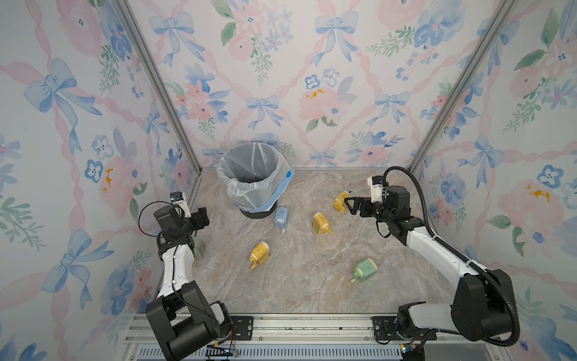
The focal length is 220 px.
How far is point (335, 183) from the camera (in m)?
1.170
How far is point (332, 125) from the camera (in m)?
1.071
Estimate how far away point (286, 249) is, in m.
0.941
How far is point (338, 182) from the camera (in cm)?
117.7
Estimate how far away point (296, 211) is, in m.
1.062
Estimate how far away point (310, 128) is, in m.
1.077
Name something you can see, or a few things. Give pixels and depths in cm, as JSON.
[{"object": "yellow pencil sharpener", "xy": [260, 254], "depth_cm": 84.8}, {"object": "black trash bin", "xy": [254, 216], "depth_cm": 103.4}, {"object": "clear trash bag blue band", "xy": [257, 174], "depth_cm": 103.1}, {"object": "blue pencil sharpener", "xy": [281, 214], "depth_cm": 95.9}, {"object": "yellow pencil sharpener", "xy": [320, 223], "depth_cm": 93.2}]
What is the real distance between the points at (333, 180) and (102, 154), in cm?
93.1
